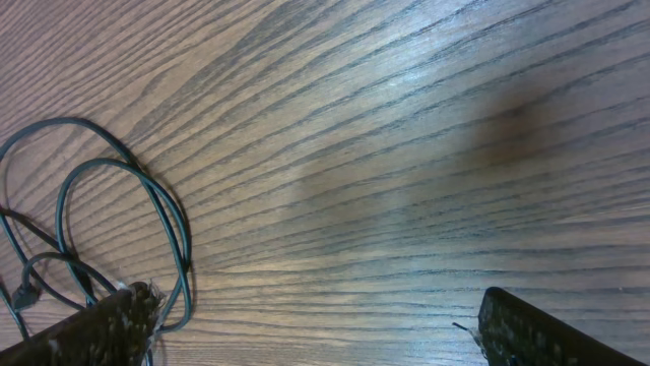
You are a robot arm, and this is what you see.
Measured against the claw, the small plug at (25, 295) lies left.
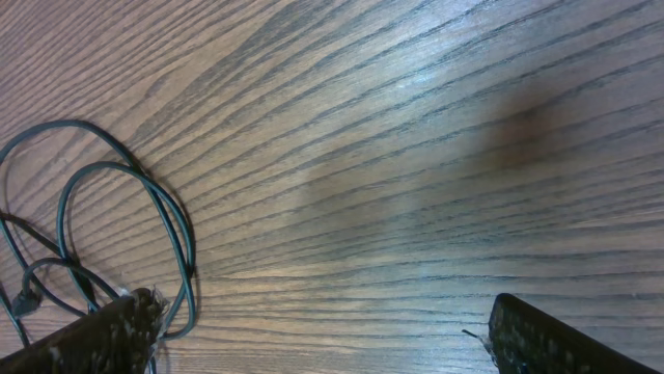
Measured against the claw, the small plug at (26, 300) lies left.
